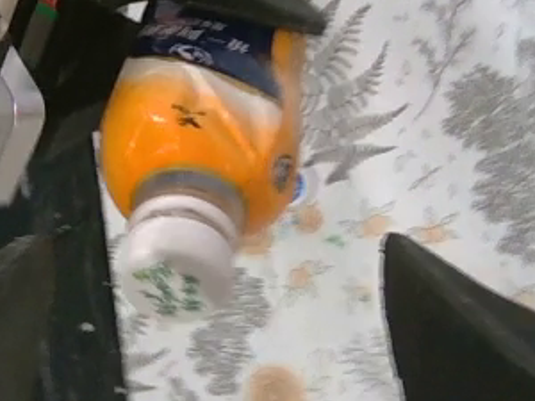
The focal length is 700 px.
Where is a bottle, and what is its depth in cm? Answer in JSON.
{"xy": [198, 152], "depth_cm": 20.2}
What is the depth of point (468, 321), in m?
0.097
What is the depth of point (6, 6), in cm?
21.2
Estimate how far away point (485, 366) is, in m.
0.091
